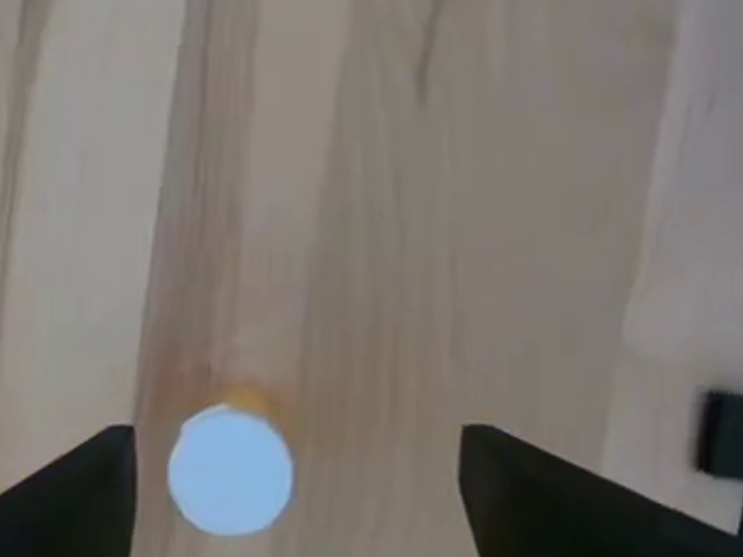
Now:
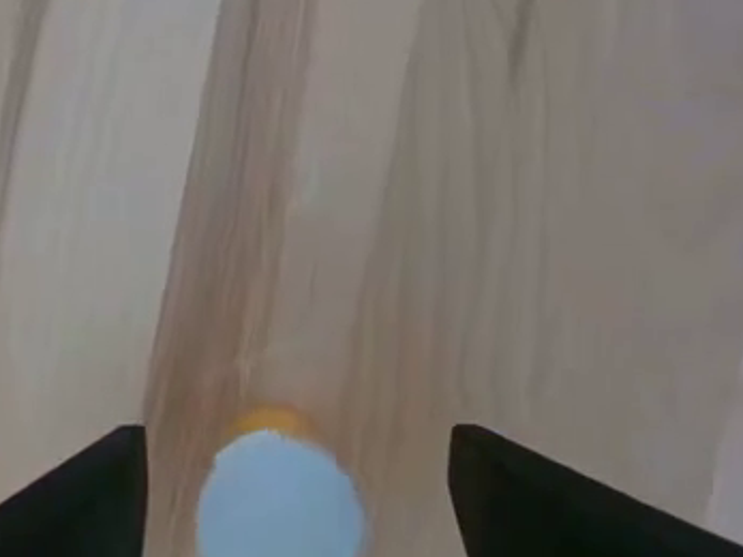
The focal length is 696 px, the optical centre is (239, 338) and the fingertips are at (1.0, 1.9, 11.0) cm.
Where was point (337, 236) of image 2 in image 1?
[286, 240]
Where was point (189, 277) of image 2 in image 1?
[165, 284]
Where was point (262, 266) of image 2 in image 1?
[224, 270]
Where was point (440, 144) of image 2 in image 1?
[364, 161]
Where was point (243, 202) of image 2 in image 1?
[206, 218]
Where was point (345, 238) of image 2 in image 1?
[293, 241]
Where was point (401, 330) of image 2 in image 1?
[341, 317]
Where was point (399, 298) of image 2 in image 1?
[338, 290]
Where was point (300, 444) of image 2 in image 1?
[249, 416]
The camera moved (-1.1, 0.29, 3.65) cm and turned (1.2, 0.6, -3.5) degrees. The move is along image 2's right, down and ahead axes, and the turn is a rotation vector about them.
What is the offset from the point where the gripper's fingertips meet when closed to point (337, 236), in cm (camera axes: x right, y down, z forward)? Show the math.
Match in image 1: (286, 240)
Lens distortion: small
With the camera's turn undone = (286, 240) rotated by (-1.2, -0.6, 3.5) degrees = (284, 258)
Disparity in x = 284 - 337 = -53 px
Pixels from centre = 284 - 239 = 45 px
Depth = (focal length × move right - pixels from centre × move ahead) / disparity = (696 × (-1.1) - 45 × 3.65) / (-53) = (-765.6 - 164.25) / (-53) = -929.85 / (-53) = 17.5 cm
Right of the camera = (x - centre x) × depth / focal length = (337 - 239) × 17.5 / 696 = 2.5 cm
Down from the camera = (y - centre y) × depth / focal length = (236 - 338) × 17.5 / 696 = -2.6 cm
Offset = (right, down, depth) - fingertips = (2.5, -2.6, 17.5) - (1.0, 1.9, 11.0) = (1.5, -4.5, 6.5) cm
Would closing now pinch that exact spot? no
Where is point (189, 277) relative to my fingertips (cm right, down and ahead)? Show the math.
Match in image 1: (165, 284)
Lens distortion: small
With the camera's turn undone = (165, 284) rotated by (-1.2, -0.6, 3.5) degrees = (161, 294)
Disparity in x = 161 - 189 = -28 px
Pixels from centre = 161 - 239 = -78 px
Depth = (focal length × move right - pixels from centre × move ahead) / disparity = (696 × (-1.1) - (-78) × 3.65) / (-28) = (-765.6 - (-284.7)) / (-28) = -480.9 / (-28) = 17.2 cm
Right of the camera = (x - centre x) × depth / focal length = (189 - 239) × 17.2 / 696 = -1.2 cm
Down from the camera = (y - centre y) × depth / focal length = (277 - 338) × 17.2 / 696 = -1.5 cm
Offset = (right, down, depth) - fingertips = (-1.2, -1.5, 17.2) - (1.0, 1.9, 11.0) = (-2.2, -3.4, 6.2) cm
Would closing now pinch that exact spot? no
